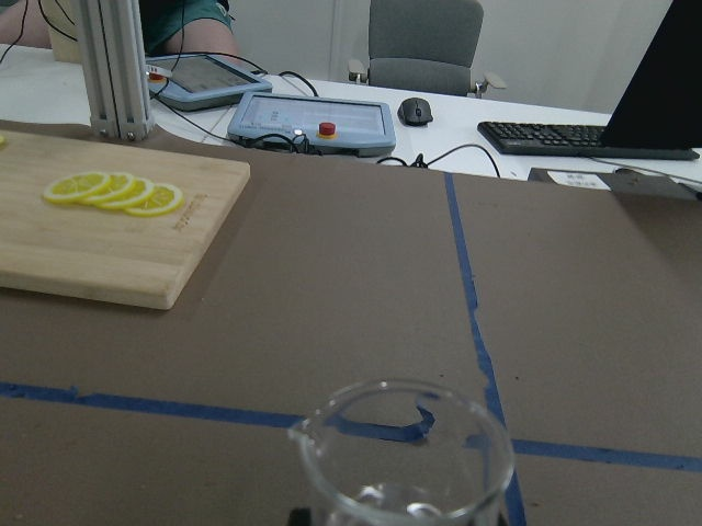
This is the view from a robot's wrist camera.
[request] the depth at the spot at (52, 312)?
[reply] ~15 inches.
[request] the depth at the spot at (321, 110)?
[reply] ~39 inches.
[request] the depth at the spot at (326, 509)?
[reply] ~10 inches.
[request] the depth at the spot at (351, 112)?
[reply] ~40 inches.
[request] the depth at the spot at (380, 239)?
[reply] ~20 inches.
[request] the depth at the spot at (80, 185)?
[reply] ~19 inches.
